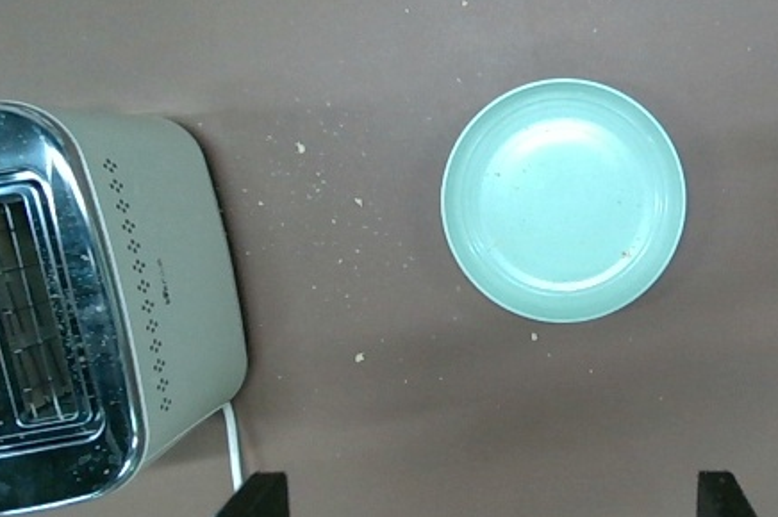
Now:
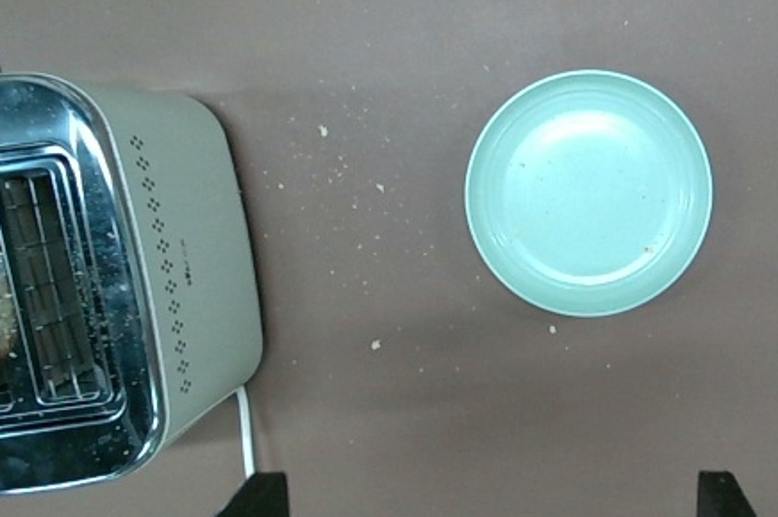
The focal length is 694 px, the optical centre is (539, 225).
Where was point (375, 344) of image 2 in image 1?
[359, 357]
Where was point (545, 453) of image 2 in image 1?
[531, 460]
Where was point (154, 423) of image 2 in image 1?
[133, 442]
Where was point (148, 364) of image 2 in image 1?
[127, 383]
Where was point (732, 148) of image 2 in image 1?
[705, 151]
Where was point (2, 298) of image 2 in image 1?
out of view
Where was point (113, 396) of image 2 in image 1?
[92, 416]
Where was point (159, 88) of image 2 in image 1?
[138, 111]
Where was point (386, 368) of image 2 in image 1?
[371, 380]
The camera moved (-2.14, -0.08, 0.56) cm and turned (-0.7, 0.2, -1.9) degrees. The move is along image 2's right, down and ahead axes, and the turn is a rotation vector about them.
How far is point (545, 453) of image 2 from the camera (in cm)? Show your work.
In image 1: (531, 460)
Lens distortion: small
Corrected for the turn = (531, 460) rotated by (0.7, -0.2, 1.9) degrees = (521, 450)
Shift in x = 521 - 545 = -24 px
Pixels from centre = 521 - 539 = -18 px
Depth = (focal length * move right - pixels from centre * move ahead) / shift = (694 * (-2.14) - (-18) * 0.56) / (-24) = (-1485.16 - (-10.08)) / (-24) = -1475.08 / (-24) = 61.5 cm
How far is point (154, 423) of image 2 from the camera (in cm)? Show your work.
In image 1: (133, 442)
Lens distortion: small
Corrected for the turn = (133, 442) rotated by (0.7, -0.2, 1.9) degrees = (124, 420)
Shift in x = 124 - 154 = -30 px
Pixels from centre = 124 - 539 = -415 px
Depth = (focal length * move right - pixels from centre * move ahead) / shift = (694 * (-2.14) - (-415) * 0.56) / (-30) = (-1485.16 - (-232.4)) / (-30) = -1252.76 / (-30) = 41.8 cm
